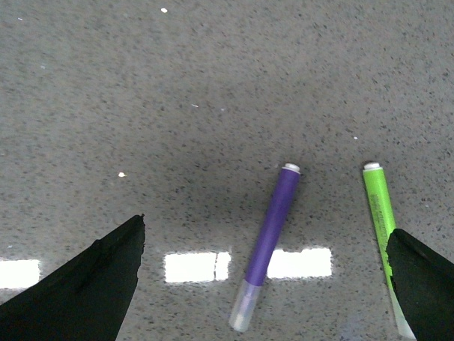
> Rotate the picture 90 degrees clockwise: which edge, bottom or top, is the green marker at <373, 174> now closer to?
Bottom
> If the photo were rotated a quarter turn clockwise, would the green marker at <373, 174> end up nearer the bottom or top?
Bottom
